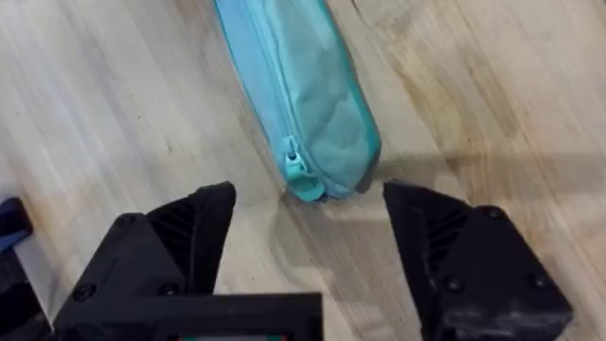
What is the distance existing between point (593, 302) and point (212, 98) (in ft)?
1.123

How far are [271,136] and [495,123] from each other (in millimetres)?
171

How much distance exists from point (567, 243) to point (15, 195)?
0.534m

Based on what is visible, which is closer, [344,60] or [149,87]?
[344,60]

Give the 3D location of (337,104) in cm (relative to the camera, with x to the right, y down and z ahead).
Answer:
(2.0, -4.0, 22.8)

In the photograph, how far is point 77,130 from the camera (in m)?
0.358

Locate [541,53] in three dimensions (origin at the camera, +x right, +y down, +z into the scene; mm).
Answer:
(168, -81, 249)

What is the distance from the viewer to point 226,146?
317 millimetres

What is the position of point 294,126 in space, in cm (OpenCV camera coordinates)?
(-0.7, -2.3, 20.3)

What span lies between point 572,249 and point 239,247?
10.49 inches

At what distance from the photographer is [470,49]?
0.854 ft

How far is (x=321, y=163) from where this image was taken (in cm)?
21.0

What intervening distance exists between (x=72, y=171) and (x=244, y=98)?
0.210 m

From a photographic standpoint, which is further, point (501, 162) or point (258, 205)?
point (258, 205)

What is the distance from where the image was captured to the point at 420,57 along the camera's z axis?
270 millimetres

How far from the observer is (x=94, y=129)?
1.159 ft

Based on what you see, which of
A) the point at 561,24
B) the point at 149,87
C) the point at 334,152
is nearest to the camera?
the point at 334,152

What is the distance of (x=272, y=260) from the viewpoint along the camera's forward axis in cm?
31.4

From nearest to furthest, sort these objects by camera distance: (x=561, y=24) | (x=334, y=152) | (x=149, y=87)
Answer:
(x=334, y=152) < (x=561, y=24) < (x=149, y=87)

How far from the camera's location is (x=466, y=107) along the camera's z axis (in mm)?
264

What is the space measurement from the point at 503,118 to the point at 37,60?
0.451m

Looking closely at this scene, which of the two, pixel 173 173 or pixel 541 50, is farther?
pixel 173 173

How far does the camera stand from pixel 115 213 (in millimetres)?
354
